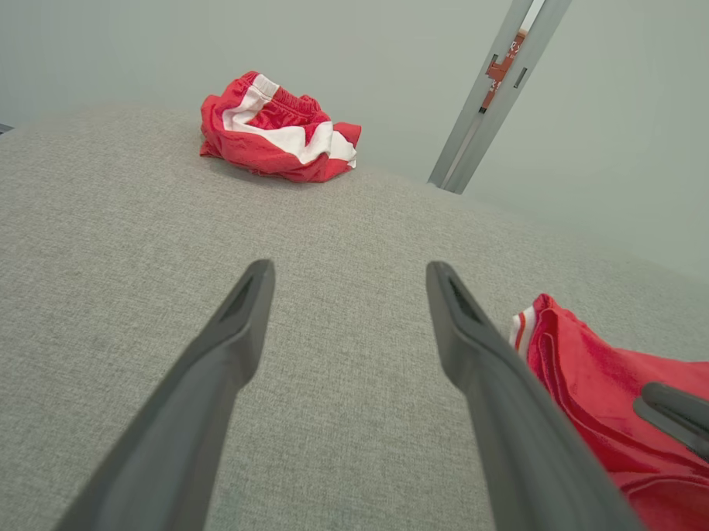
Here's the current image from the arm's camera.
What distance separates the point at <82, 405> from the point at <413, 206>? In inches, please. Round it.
Around 13 inches.

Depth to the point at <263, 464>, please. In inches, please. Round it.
7 inches from the camera.

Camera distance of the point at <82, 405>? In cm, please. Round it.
About 17 centimeters from the camera.

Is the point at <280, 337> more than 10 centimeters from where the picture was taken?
Yes.

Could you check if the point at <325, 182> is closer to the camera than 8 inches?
No.

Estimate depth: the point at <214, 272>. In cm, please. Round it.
Roughly 25 centimeters from the viewpoint.

